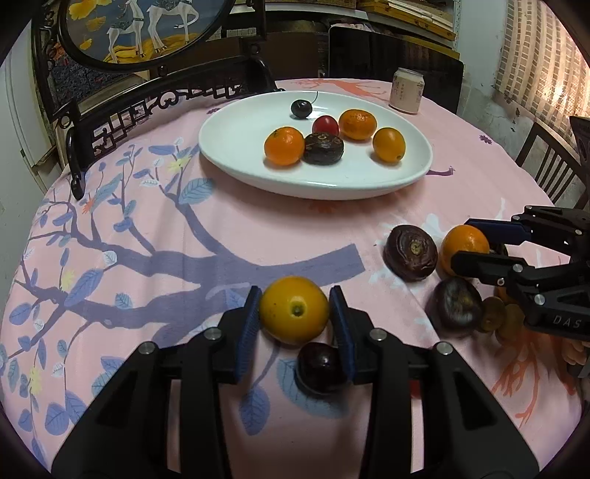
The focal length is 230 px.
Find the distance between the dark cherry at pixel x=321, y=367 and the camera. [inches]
3.4 inches.
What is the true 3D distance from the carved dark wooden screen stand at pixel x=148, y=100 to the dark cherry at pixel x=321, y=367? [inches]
16.1 inches.
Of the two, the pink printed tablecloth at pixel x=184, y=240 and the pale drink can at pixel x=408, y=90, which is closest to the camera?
The pink printed tablecloth.
